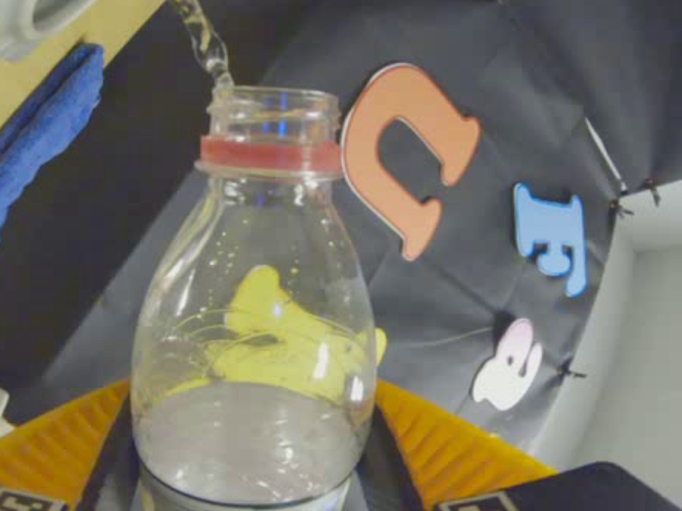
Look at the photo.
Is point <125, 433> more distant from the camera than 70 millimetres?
yes
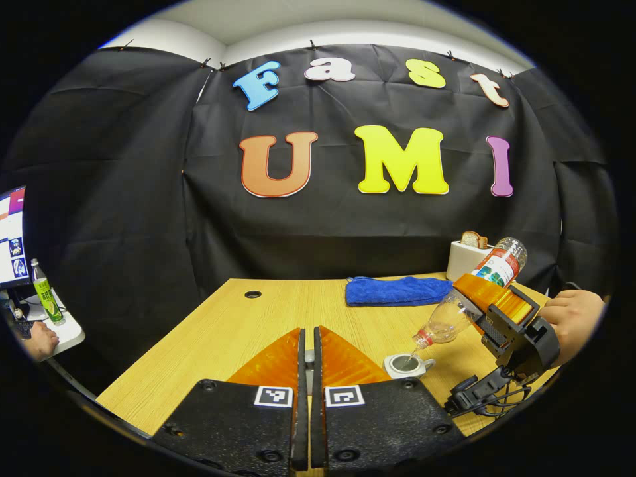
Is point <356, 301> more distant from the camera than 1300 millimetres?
no
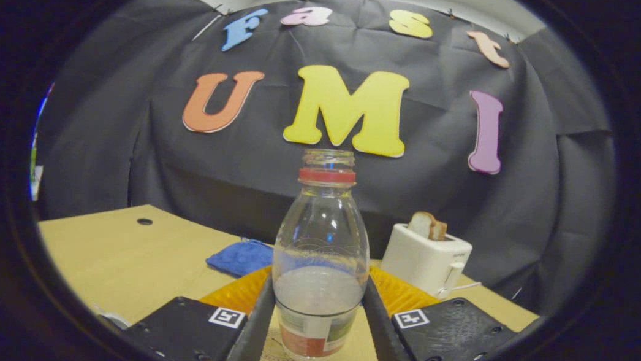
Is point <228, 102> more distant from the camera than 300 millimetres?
yes
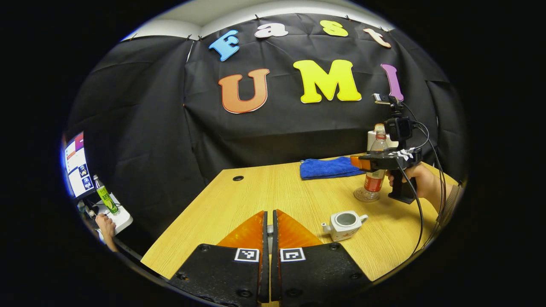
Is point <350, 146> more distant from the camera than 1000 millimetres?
no
